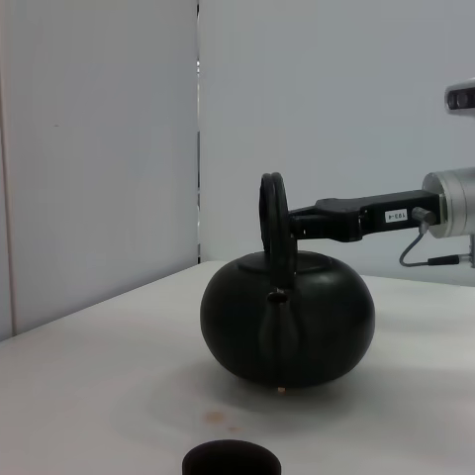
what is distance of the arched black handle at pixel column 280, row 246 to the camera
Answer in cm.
42.0 cm
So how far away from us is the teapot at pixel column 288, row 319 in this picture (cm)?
41.9 cm
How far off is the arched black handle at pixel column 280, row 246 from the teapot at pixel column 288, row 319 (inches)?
2.0 in
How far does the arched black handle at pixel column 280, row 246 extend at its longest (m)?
0.083 m
